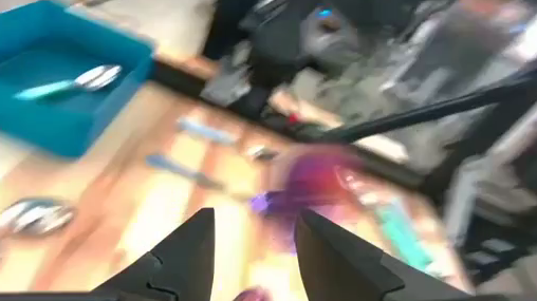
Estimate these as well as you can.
Is the teal-blue handle @ [49, 89] less than 0.3 m from the gripper's fingertips?
A) Yes
B) No
B) No
Horizontally speaking, is the patterned blue handle @ [218, 136] right of the tool tip?
A) No
B) Yes
A) No
I need the approach-axis distance from the fingertips to the patterned blue handle @ [218, 136].
A) 0.408 m
B) 1.558 m
C) 0.797 m
D) 0.209 m
A) 0.408 m
